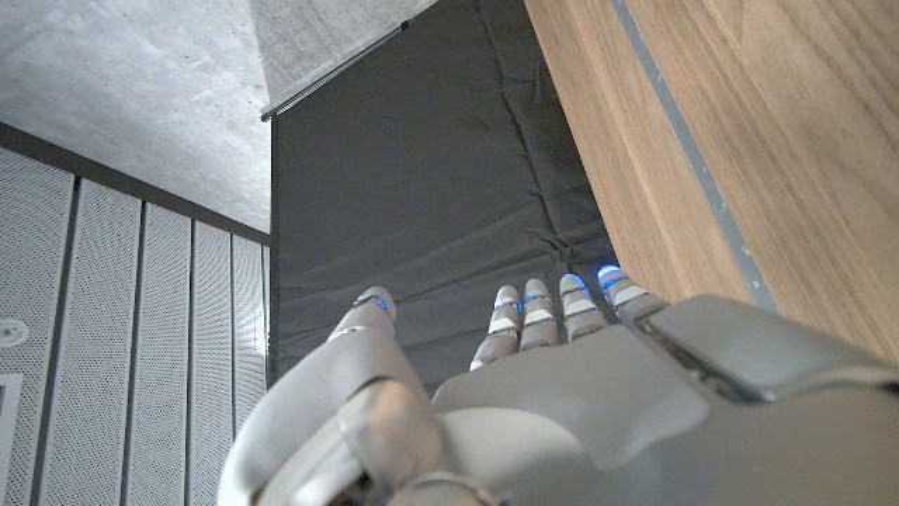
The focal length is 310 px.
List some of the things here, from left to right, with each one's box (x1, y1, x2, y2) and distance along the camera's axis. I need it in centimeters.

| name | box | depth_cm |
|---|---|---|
| black fabric curtain | [273, 0, 615, 392] | 77.0 |
| wooden panel | [527, 0, 752, 301] | 33.2 |

